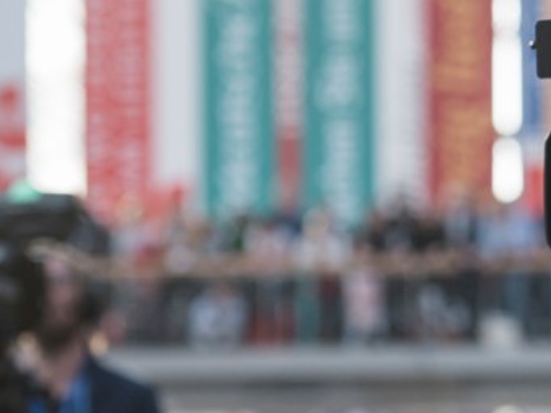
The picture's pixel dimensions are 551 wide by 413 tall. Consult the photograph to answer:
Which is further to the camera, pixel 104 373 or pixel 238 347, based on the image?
pixel 238 347

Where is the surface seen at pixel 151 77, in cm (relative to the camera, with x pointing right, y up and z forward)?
(-92, 97, 2197)

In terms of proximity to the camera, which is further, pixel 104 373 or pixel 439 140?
pixel 439 140

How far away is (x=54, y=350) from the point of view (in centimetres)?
648

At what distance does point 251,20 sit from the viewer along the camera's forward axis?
21852 mm

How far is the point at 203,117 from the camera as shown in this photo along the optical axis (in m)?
21.9

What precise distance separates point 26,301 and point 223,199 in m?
15.6

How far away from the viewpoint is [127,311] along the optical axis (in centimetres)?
1965

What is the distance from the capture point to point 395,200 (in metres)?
19.4

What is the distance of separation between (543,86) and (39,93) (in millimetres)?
6732

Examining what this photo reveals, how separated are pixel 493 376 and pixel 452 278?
88 cm

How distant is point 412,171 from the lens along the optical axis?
72.4 ft

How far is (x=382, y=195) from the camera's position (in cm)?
2031

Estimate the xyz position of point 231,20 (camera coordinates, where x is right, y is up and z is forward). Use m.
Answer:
(-0.33, 1.39, 21.83)

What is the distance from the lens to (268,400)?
19.8m

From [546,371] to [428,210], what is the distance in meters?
1.41

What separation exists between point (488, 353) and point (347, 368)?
3.12 feet

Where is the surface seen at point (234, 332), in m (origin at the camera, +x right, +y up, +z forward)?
(-0.27, -0.85, 19.76)

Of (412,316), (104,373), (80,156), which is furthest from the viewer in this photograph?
(80,156)

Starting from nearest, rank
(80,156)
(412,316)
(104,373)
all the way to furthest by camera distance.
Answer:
(104,373) < (412,316) < (80,156)

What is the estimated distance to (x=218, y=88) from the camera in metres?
21.9

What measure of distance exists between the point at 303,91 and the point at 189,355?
2.96m
